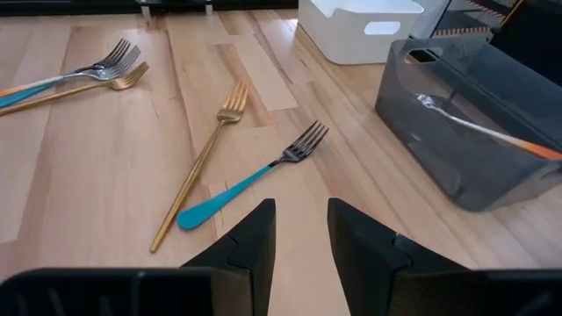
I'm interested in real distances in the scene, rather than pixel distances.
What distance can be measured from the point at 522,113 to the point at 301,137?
286 mm

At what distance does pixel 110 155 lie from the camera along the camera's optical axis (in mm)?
271

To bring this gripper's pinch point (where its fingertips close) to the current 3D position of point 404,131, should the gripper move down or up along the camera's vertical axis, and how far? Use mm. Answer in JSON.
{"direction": "up", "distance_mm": 51}

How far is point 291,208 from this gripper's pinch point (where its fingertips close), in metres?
0.146

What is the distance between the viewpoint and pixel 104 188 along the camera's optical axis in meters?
0.246

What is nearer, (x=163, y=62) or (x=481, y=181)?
(x=481, y=181)

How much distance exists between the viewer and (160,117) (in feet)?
1.033

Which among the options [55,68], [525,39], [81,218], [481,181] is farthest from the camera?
[525,39]

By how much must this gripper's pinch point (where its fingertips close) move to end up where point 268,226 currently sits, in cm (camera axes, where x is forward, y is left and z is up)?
(-2.9, 1.3, 0.0)

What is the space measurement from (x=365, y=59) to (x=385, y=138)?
171 mm

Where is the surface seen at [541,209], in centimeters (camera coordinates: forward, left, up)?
(28.2, -26.3, -5.0)

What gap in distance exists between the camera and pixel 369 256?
73 mm

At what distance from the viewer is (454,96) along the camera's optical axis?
15.87 inches

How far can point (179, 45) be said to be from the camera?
0.428 m

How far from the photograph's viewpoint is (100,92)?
0.333 metres

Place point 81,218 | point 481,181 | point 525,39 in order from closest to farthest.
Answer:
1. point 81,218
2. point 481,181
3. point 525,39

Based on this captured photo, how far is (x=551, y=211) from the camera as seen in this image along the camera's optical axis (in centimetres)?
28.2

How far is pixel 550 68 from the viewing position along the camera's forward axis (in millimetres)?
1755

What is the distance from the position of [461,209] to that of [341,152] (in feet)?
0.418

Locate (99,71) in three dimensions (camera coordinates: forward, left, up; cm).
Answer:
(34.9, 22.1, 10.9)

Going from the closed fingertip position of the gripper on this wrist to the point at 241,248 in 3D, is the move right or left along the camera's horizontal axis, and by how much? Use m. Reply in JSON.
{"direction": "left", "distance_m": 0.019}

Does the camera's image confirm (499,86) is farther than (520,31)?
No

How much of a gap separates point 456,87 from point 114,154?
45.2cm

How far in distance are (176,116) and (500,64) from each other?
1.298 ft

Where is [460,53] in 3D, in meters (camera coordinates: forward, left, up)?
(0.365, -0.236, 0.138)

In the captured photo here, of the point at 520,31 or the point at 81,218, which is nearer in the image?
the point at 81,218

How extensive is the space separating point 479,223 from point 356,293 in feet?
0.806
